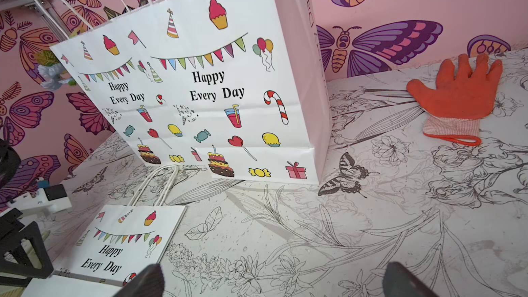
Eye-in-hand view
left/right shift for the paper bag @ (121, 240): Left by 26.1 cm
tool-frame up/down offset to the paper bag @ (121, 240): Down by 22.0 cm
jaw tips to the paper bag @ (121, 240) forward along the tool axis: 21.9 cm
